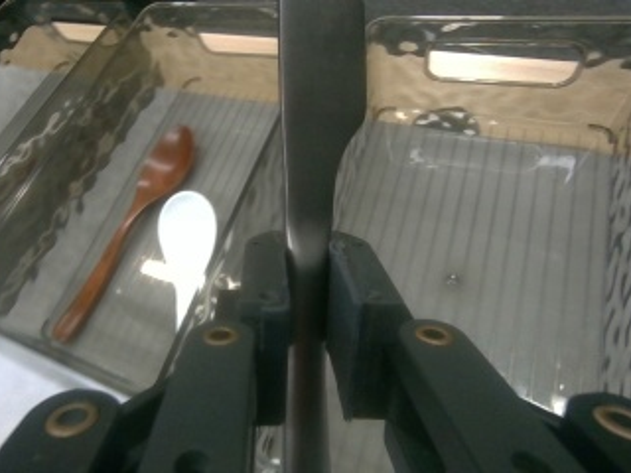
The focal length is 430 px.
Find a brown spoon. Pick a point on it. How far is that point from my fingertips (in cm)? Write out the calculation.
Where the fingertips would meet: pixel (299, 261), depth ≈ 11.2 cm
Brown spoon: pixel (168, 162), depth ≈ 32.2 cm
Ahead = object depth − fingertip depth = 32.2 − 11.2 = 21.0 cm
Right of the fingertips ≈ -8.2 cm
Down from the fingertips ≈ -6.2 cm
Distance = √(ahead² + right² + down²) = √(21.0² + (-8.2)² + (-6.2)²) = 23.4 cm
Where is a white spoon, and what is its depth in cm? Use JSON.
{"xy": [186, 217], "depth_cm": 29.6}
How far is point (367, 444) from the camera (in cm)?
22.2
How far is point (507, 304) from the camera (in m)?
0.237
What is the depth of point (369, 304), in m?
0.072
